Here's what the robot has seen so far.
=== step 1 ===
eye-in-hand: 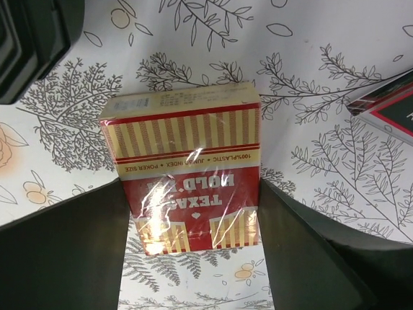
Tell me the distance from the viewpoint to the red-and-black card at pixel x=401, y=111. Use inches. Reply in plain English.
Somewhere near 5.3 in.
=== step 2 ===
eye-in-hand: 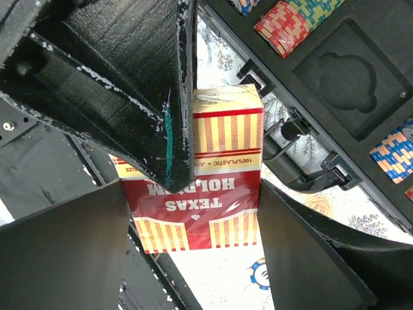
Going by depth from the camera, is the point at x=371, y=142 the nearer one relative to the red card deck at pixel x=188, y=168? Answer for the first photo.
No
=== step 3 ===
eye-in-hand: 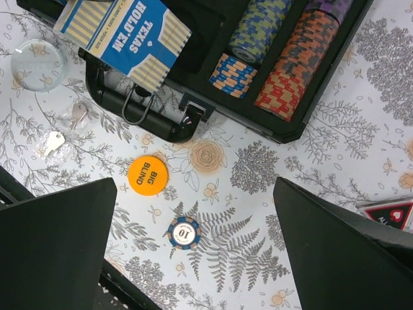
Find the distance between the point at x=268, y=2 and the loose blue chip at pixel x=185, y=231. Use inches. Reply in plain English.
They're about 10.3 in apart.
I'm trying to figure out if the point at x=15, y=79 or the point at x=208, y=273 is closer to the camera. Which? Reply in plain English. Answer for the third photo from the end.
It looks like the point at x=15, y=79 is nearer.
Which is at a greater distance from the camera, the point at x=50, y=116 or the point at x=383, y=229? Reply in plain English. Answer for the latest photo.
The point at x=50, y=116 lies farther out.
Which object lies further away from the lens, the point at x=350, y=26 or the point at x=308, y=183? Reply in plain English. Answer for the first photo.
It would be the point at x=308, y=183.
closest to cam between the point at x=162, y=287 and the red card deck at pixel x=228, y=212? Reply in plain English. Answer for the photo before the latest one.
That's the red card deck at pixel x=228, y=212.
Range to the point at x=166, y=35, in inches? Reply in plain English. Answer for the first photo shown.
I'd estimate 4.5 in.
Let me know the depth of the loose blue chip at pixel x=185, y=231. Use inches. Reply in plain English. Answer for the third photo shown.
13.4 in from the camera.
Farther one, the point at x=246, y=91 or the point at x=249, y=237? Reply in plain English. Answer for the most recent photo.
The point at x=249, y=237 sits farther back.
